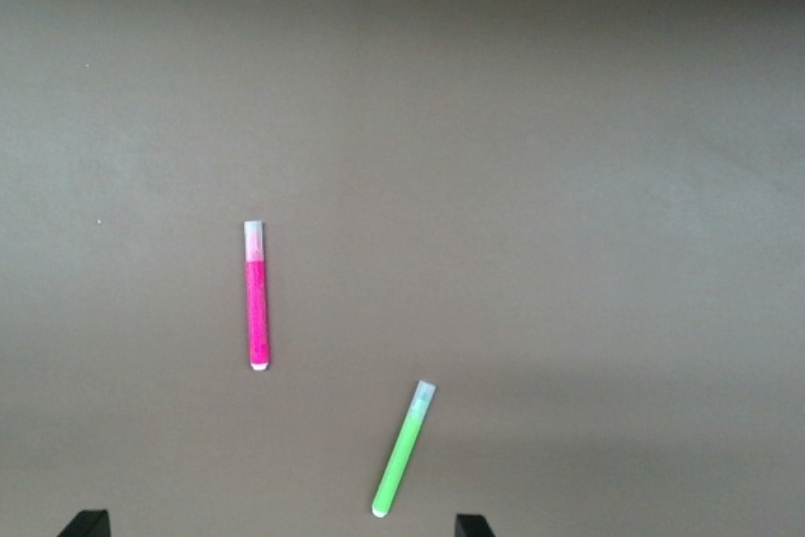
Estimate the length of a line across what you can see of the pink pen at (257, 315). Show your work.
Real span ≈ 13.3 cm
Edges: (252, 220), (260, 370)
Span in the image = sqrt((260 - 252)^2 + (370 - 220)^2) = 150 px
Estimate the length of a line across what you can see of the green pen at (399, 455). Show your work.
Real span ≈ 13.3 cm
Edges: (377, 516), (428, 382)
Span in the image = sqrt((428 - 377)^2 + (516 - 382)^2) = 143 px
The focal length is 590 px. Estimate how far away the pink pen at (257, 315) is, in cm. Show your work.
Distance = focal length * real span / span in the image = 590 * 13.3 / 150 = 52.3 cm
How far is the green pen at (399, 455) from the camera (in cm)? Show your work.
Distance = focal length * real span / span in the image = 590 * 13.3 / 143 = 54.9 cm
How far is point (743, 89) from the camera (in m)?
0.493
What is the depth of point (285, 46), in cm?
50.1
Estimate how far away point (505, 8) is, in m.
0.492
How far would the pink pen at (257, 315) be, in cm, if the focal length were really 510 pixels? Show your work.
Distance = focal length * real span / span in the image = 510 * 13.3 / 150 = 45.2 cm
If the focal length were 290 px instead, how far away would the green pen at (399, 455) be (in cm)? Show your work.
Distance = focal length * real span / span in the image = 290 * 13.3 / 143 = 27.0 cm
